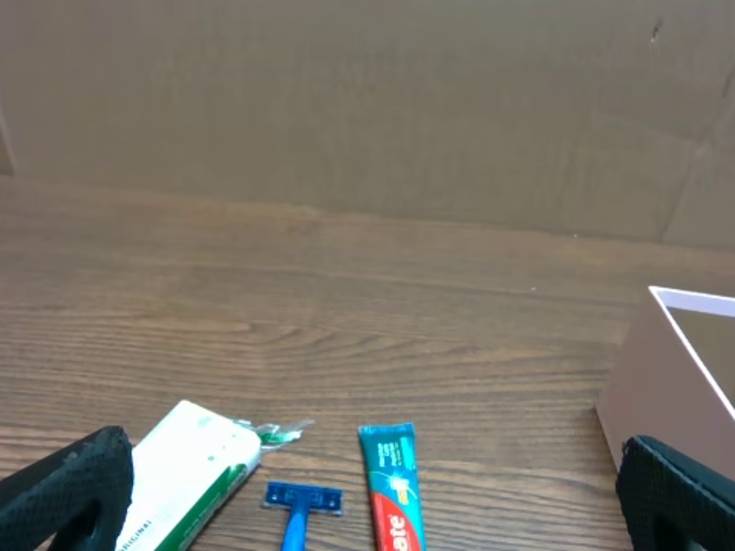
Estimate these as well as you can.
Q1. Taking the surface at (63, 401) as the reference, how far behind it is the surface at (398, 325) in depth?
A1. 10.6 centimetres

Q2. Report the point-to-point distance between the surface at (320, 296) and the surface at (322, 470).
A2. 18.6 centimetres

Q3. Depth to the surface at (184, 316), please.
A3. 40.4 centimetres

